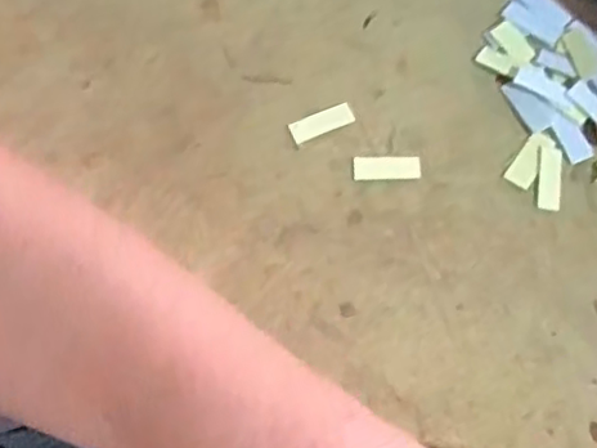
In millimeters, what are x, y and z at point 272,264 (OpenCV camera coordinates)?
(-11, 16, 320)

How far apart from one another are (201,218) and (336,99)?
77mm

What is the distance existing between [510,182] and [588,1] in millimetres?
93

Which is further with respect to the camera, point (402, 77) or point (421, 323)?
point (402, 77)

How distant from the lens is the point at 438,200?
32.8 cm

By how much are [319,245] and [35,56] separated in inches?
5.75

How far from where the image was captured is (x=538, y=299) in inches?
12.17

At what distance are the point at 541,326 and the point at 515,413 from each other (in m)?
0.035

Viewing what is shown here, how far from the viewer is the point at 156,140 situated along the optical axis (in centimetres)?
33.5

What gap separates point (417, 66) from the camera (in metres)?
0.350

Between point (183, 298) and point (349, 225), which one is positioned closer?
point (183, 298)

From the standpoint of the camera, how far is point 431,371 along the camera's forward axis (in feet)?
0.989

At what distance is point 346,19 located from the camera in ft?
1.159

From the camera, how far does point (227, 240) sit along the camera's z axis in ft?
1.060

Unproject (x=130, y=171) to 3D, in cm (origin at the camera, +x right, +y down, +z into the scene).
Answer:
(-6.9, -2.2, 33.3)

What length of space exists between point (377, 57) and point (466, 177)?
2.64 inches

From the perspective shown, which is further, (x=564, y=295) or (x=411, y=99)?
(x=411, y=99)

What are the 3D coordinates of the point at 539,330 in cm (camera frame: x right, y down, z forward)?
(9.3, 4.1, 30.5)

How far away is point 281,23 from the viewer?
0.350m

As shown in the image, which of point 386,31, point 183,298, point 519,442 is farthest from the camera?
point 386,31

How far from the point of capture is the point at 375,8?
357mm

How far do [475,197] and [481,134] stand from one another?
0.097 feet

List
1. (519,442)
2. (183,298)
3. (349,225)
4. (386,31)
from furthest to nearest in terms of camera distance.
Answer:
(386,31)
(349,225)
(519,442)
(183,298)
